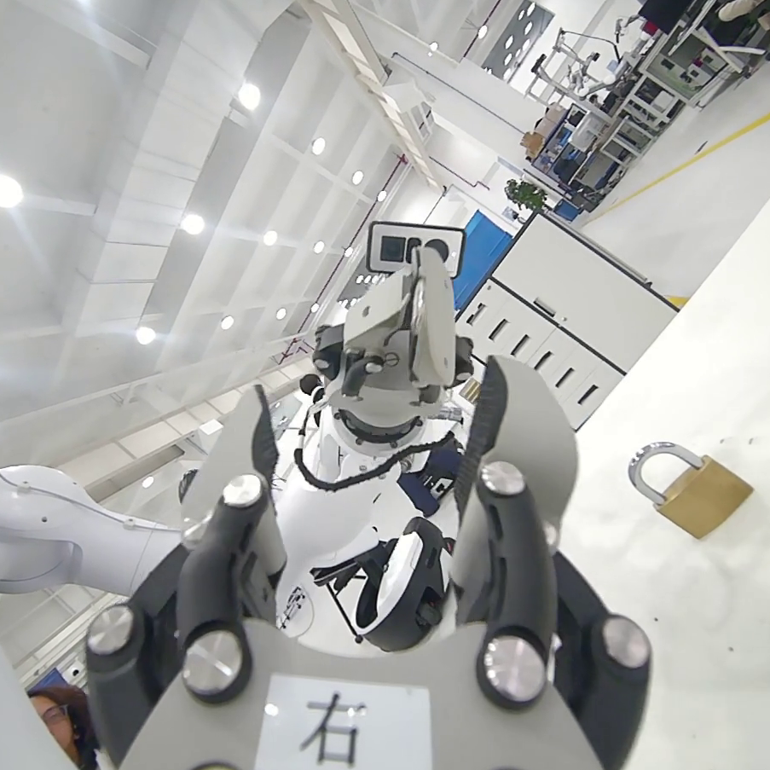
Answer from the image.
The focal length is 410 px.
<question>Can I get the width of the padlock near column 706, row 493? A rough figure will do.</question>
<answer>~4 cm</answer>
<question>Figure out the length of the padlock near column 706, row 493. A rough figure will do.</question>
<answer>~6 cm</answer>
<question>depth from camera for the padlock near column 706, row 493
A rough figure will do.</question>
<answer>~23 cm</answer>
